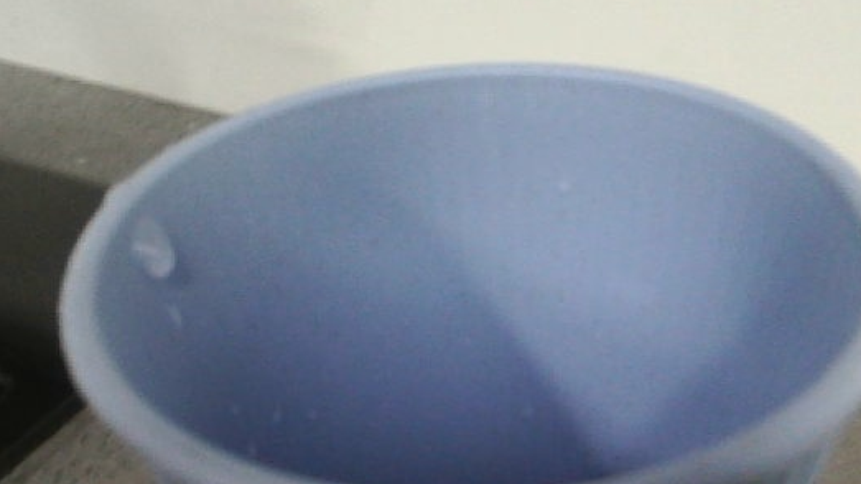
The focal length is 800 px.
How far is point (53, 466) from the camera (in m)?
0.254
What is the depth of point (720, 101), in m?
0.110
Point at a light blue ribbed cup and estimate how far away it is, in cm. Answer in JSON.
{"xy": [484, 359], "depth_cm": 14.0}
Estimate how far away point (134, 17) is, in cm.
44.4
